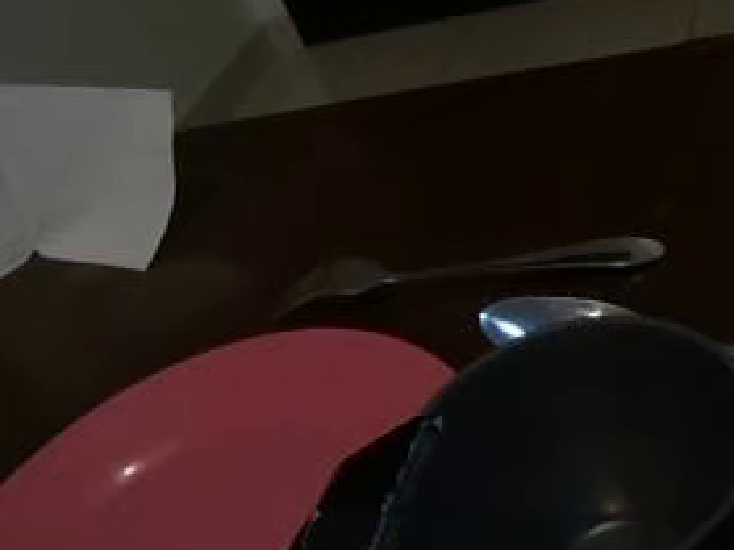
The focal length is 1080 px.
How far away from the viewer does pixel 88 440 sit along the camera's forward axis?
1.437 ft

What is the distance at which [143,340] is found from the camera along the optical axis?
0.514 meters

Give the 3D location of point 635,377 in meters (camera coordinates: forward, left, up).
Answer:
(0.305, -0.078, -0.030)

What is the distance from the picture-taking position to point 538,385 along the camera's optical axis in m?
0.310

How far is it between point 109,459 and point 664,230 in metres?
0.234

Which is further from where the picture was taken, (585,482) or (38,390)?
(38,390)

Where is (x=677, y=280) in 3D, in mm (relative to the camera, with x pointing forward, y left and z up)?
(400, -118, -2)

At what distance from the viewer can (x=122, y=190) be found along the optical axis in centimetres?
58.3

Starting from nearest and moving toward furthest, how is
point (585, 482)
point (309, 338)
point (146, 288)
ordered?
point (585, 482)
point (309, 338)
point (146, 288)

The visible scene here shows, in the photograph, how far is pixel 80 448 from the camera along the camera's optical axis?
436mm

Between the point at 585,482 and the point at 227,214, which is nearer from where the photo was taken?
the point at 585,482

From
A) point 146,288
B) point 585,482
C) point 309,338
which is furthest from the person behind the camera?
point 146,288

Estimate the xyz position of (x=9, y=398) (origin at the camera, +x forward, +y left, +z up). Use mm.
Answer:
(518, 158, -57)

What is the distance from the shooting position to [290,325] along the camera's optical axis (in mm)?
474

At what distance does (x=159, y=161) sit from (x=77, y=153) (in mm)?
46

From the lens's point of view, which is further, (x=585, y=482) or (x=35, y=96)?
(x=35, y=96)

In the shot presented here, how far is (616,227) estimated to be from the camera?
44.1 centimetres

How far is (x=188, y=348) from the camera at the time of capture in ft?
1.621

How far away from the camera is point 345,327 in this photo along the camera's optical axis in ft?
1.505

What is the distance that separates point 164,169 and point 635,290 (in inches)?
10.66

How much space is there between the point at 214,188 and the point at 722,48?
0.926 ft

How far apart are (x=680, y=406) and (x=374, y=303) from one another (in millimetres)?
187

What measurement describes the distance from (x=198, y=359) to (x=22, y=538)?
0.299 ft
